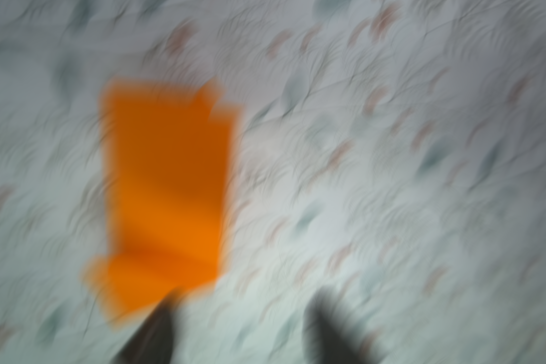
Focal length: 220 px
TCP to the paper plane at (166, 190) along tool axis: 11.2 cm
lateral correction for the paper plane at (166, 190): left 6.7 cm
